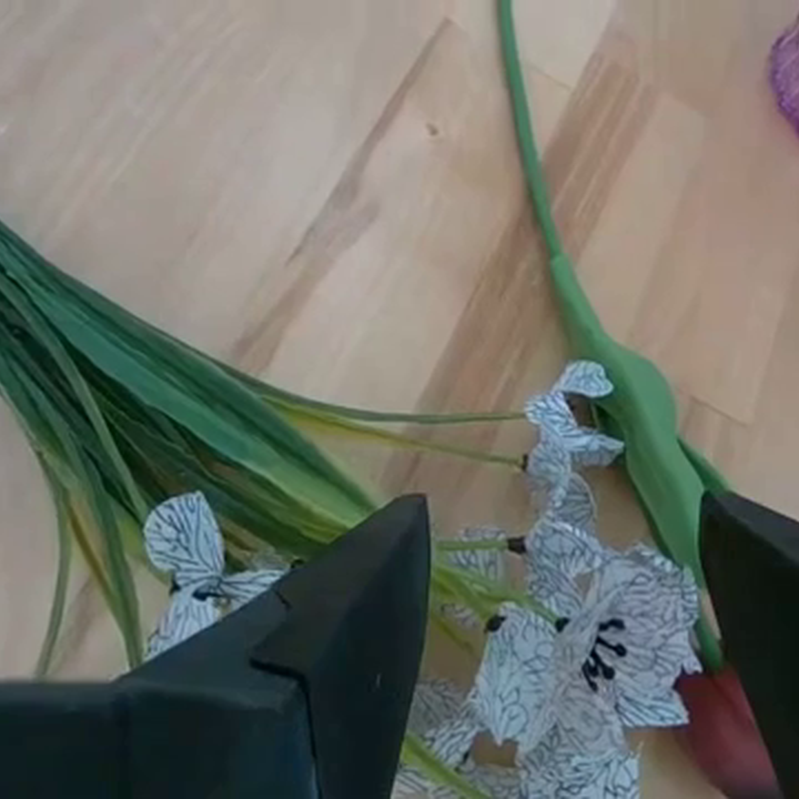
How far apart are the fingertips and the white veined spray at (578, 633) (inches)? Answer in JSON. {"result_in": 2.2}
